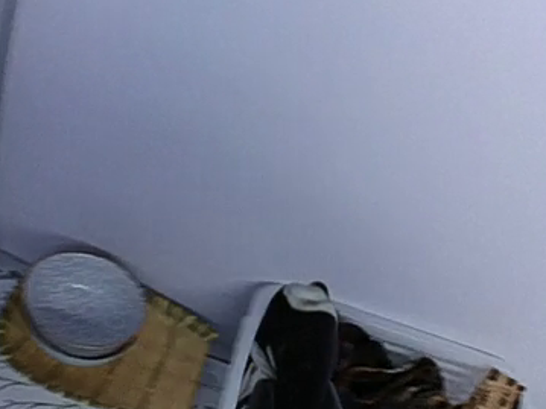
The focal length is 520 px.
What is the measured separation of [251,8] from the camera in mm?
374

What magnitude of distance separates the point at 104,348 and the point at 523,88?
0.42 metres

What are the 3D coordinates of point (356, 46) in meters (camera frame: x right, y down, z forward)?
(0.065, -0.122, 0.384)

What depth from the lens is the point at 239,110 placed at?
425mm

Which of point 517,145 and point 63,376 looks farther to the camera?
point 63,376

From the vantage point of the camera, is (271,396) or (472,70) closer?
(271,396)

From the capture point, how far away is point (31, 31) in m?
0.40

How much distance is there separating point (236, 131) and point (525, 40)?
25.2 centimetres

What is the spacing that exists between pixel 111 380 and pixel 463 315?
37.1cm

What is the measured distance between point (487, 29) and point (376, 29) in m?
0.09

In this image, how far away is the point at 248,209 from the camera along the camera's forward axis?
0.48 metres

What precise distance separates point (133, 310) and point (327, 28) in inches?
11.91

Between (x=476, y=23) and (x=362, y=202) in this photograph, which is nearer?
(x=476, y=23)

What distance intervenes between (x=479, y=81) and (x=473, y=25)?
48mm

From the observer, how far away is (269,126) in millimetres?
431

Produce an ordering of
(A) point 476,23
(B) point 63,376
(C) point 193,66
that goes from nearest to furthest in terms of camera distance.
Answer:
(A) point 476,23
(C) point 193,66
(B) point 63,376

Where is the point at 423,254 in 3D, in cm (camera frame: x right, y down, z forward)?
(14.7, 5.1, 49.3)

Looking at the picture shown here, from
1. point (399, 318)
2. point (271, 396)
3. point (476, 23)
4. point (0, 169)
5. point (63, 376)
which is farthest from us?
point (399, 318)

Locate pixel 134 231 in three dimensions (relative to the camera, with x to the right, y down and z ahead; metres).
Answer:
(-0.140, 0.029, 0.513)

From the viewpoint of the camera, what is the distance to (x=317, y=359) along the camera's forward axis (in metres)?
0.09

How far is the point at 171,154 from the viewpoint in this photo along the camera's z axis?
0.46 m

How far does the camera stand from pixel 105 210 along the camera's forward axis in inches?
19.76

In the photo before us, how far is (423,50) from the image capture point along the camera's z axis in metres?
0.38
